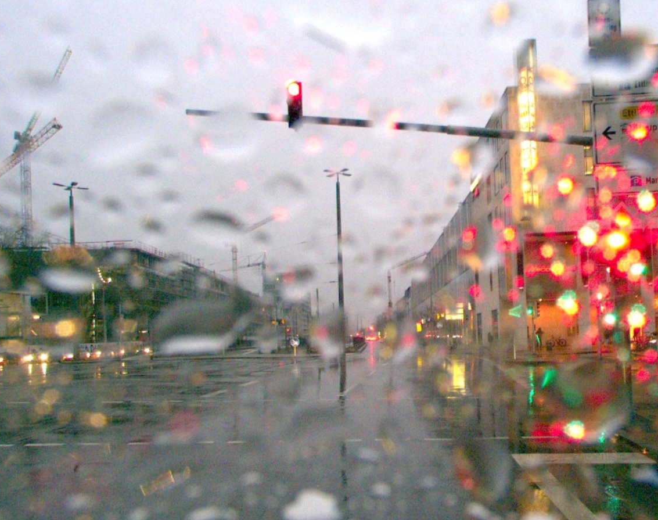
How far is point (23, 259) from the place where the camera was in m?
83.3

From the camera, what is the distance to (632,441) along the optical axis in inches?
273

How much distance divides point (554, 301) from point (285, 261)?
82.4 ft

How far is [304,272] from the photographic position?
4019 centimetres

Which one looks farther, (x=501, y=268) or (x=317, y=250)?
(x=501, y=268)

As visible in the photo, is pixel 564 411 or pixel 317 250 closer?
pixel 564 411

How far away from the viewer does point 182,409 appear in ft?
37.6

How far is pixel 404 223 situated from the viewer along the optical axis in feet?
186

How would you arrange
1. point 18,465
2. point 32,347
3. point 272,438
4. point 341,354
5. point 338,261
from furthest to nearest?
point 32,347 → point 338,261 → point 341,354 → point 272,438 → point 18,465

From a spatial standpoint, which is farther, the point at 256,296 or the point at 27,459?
the point at 256,296

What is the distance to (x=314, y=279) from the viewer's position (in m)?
40.2

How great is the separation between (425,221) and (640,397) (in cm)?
4656

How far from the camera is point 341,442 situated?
24.6 ft

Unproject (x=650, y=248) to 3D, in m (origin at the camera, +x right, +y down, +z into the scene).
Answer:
(25.52, -0.98, 42.22)

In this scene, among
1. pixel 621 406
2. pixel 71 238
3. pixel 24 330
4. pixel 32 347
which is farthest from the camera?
pixel 24 330

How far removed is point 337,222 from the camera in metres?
47.0

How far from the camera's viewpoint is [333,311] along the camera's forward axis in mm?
40056

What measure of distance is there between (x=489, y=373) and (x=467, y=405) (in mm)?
3840

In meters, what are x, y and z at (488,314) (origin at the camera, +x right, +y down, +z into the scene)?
(16.08, 5.27, 54.42)

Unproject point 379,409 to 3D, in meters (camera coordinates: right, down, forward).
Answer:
(1.06, 2.95, 10.99)

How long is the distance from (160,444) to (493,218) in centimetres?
4775

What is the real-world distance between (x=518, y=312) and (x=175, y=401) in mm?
35700

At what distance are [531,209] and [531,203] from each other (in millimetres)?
117
